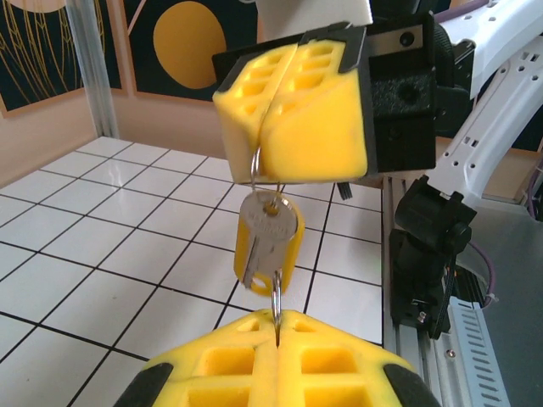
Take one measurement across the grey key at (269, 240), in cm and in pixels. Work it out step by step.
Actual size ≈ 2.6 cm
Opposite edges: (267, 191), (271, 277)
Size in the image = √((271 - 267)² + (277 - 191)²) = 86 px
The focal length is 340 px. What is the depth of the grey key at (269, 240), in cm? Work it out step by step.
Depth = focal length × actual size / size in the image = 340 × 2.6 / 86 = 10.3 cm
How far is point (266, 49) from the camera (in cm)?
15.6
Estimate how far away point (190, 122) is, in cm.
83.5
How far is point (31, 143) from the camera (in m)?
0.716
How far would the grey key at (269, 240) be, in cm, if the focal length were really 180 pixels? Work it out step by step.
Depth = focal length × actual size / size in the image = 180 × 2.6 / 86 = 5.4 cm
